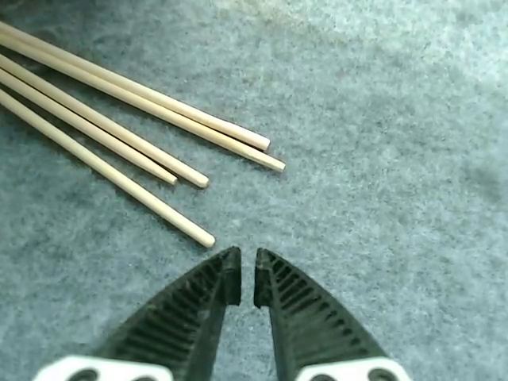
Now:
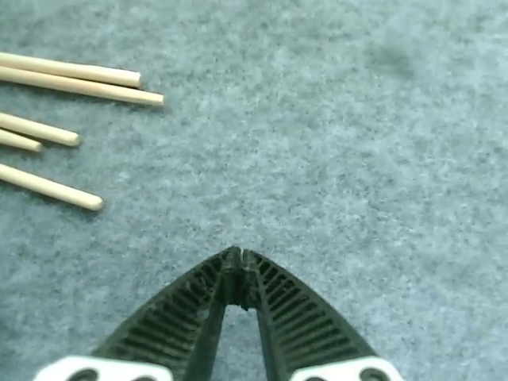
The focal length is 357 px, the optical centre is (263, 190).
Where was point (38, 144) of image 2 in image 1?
[174, 178]
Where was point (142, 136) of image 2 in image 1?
[258, 193]
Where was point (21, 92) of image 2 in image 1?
[169, 130]
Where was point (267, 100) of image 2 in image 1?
[369, 188]
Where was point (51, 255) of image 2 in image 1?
[161, 275]
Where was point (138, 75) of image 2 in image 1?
[268, 140]
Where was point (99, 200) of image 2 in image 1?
[211, 238]
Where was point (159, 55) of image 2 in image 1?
[288, 127]
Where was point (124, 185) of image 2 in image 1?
[234, 231]
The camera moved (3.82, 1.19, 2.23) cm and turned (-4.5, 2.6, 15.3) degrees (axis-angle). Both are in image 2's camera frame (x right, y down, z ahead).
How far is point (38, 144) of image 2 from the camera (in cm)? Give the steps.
Match in image 1: (174, 178)
Lens distortion: small
With the camera's turn undone = (174, 178) rotated by (4.5, -2.6, -15.3) degrees = (153, 176)
Parallax in x = 153 − 38 = 115 px
Pixels from centre = 153 − 263 = -110 px
Depth = (focal length × move right − pixels from centre × move ahead) / parallax = (357 × 3.82 − (-110) × 2.23) / 115 = (1363.74 − (-245.3)) / 115 = 1609.04 / 115 = 14.0 cm
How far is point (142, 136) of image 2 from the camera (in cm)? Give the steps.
Match in image 1: (258, 193)
Lens distortion: small
With the camera's turn undone = (258, 193) rotated by (4.5, -2.6, -15.3) degrees = (239, 169)
Parallax in x = 239 − 142 = 97 px
Pixels from centre = 239 − 263 = -24 px
Depth = (focal length × move right − pixels from centre × move ahead) / parallax = (357 × 3.82 − (-24) × 2.23) / 97 = (1363.74 − (-53.52)) / 97 = 1417.26 / 97 = 14.6 cm
